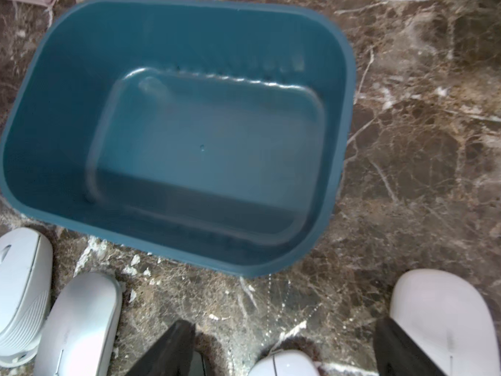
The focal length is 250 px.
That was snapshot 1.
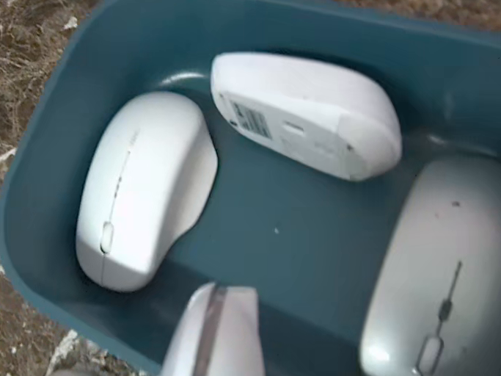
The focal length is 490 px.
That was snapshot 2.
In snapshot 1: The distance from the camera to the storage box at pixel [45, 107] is 198 millimetres.
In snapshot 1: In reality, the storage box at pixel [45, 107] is 167 millimetres wide.
